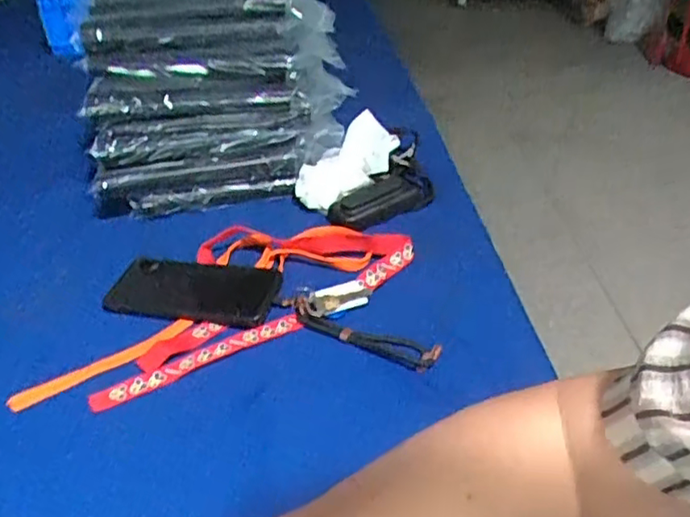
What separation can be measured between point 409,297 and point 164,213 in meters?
0.324

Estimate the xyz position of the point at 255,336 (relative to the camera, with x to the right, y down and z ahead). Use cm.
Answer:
(-8.1, 7.1, 56.8)

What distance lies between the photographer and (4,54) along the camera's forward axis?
0.684 metres

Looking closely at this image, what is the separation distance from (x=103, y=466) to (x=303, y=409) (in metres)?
0.166

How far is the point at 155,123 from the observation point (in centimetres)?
72.6

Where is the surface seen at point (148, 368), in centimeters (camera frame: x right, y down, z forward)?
(-17.0, 9.5, 53.9)

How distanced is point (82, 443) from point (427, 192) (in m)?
0.471

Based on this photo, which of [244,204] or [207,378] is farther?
[244,204]

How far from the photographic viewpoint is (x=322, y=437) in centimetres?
53.3

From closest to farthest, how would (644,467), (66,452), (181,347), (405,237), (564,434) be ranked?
1. (644,467)
2. (564,434)
3. (66,452)
4. (181,347)
5. (405,237)

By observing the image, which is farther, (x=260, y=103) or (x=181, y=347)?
(x=260, y=103)

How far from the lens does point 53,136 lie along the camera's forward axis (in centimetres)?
69.5

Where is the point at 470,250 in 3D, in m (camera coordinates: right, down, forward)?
(0.141, -0.010, 0.698)

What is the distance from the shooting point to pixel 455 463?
1.105ft

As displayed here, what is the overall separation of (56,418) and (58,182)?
29.2 cm

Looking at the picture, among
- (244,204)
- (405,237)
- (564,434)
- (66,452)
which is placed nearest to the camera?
(564,434)

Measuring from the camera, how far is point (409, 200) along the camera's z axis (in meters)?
0.763

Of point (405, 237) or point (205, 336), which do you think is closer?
point (205, 336)

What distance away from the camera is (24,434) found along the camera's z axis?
499 mm

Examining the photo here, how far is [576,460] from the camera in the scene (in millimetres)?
335

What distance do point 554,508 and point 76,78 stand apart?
65.2 centimetres

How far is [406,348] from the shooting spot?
54.9 centimetres

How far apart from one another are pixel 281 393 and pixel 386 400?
0.295 ft
